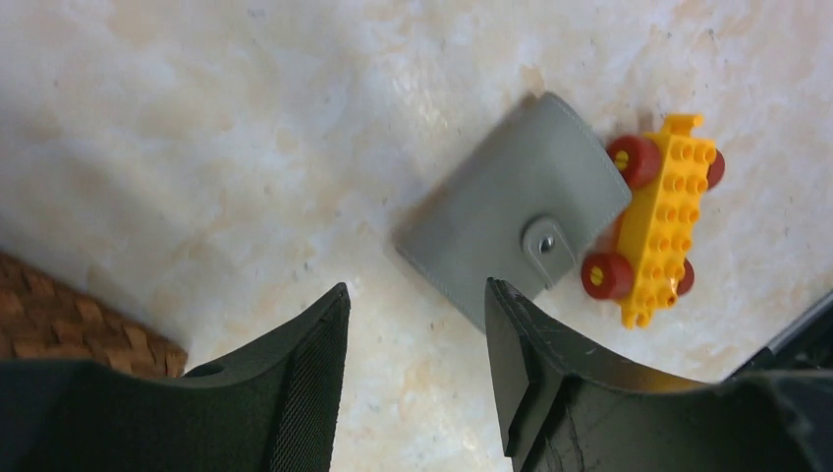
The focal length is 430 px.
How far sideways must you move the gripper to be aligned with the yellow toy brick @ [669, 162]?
right: 4.9 in

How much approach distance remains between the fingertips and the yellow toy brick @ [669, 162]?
3.3 in

